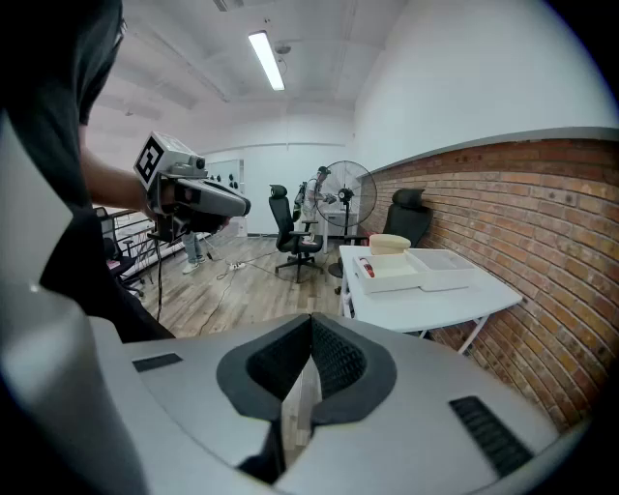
does the point at <243, 152> sit further than 5 m away from the lens
(1) No
(2) Yes
Answer: (1) No
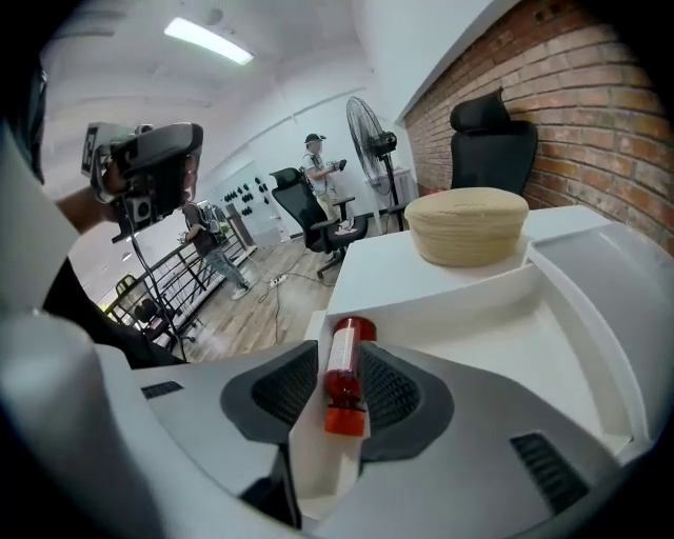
does the point at <295, 139> sit further than 4 m away from the lens
(1) Yes
(2) No
Answer: (2) No
